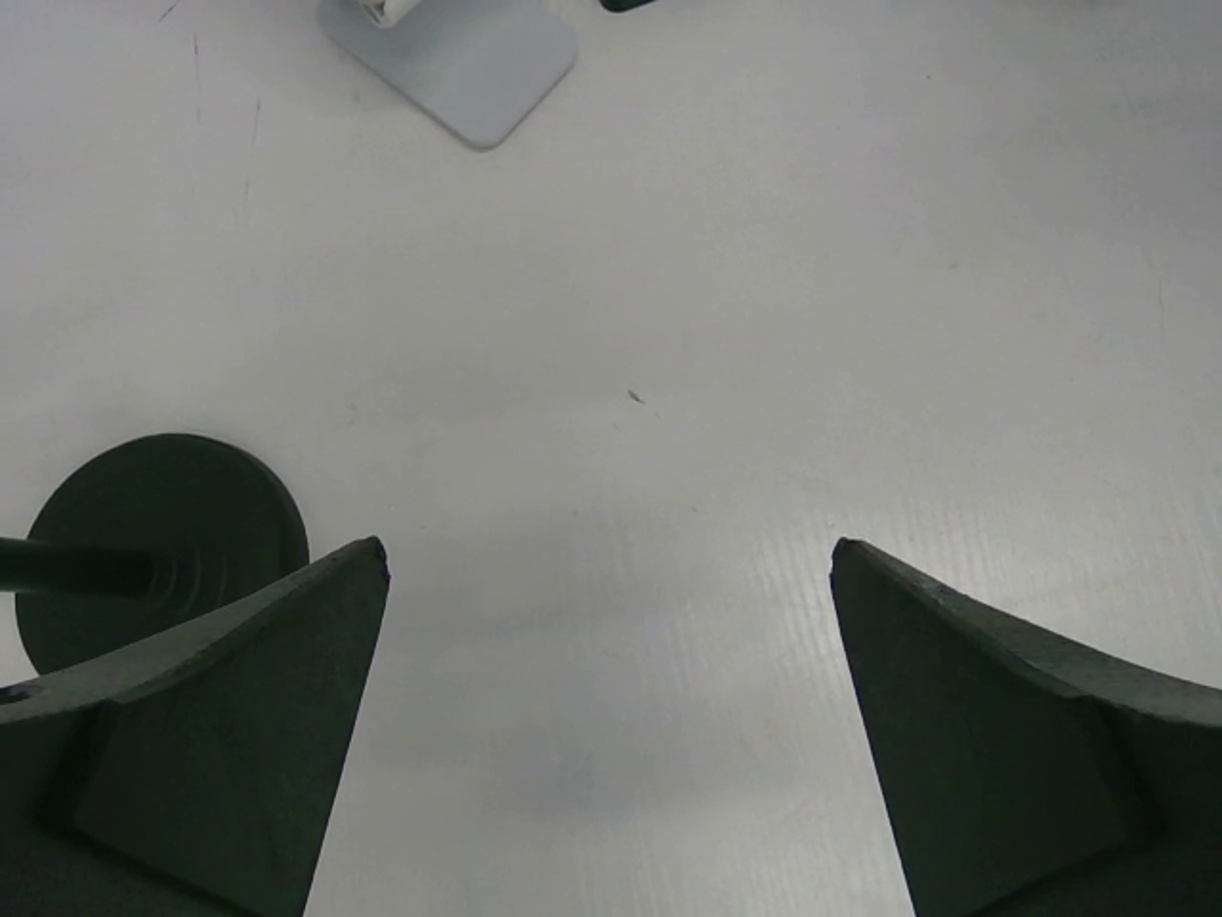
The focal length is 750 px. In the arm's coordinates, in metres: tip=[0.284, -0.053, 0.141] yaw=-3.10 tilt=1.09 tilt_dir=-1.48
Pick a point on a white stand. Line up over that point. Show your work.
White stand: pixel (478, 62)
Spot straight below the gripper: (642, 588)
Error right in the picture ≈ -0.069 m
Error up in the picture ≈ 0.222 m
Picture right, in the arm's axes = (cos(yaw), sin(yaw)) = (cos(-3.10), sin(-3.10)) = (-0.999, -0.042)
Picture up, in the arm's axes = (-sin(yaw), cos(yaw)) = (0.042, -0.999)
Move = error right * picture right + error up * picture up = -0.069 * (-0.999, -0.042) + 0.222 * (0.042, -0.999) = (0.078, -0.219) m
Goal = tip + move = (0.284, -0.053) + (0.078, -0.219) = (0.362, -0.272) m
Length of the move = sqrt(0.078^2 + (-0.219)^2) = 0.232 m
Lined up to begin with (within 0.02 m)? 0.232 >= 0.02, so no
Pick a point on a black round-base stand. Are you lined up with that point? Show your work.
Black round-base stand: pixel (176, 524)
Spot straight below the gripper: (642, 588)
Error right in the picture ≈ -0.176 m
Error up in the picture ≈ 0.022 m
Picture right, in the arm's axes = (cos(yaw), sin(yaw)) = (cos(-3.10), sin(-3.10)) = (-0.999, -0.042)
Picture up, in the arm's axes = (-sin(yaw), cos(yaw)) = (0.042, -0.999)
Move = error right * picture right + error up * picture up = -0.176 * (-0.999, -0.042) + 0.022 * (0.042, -0.999) = (0.177, -0.015) m
Goal = tip + move = (0.284, -0.053) + (0.177, -0.015) = (0.461, -0.068) m
Length of the move = sqrt(0.177^2 + (-0.015)^2) = 0.178 m
Lined up (within 0.02 m)? 0.178 >= 0.02, so no
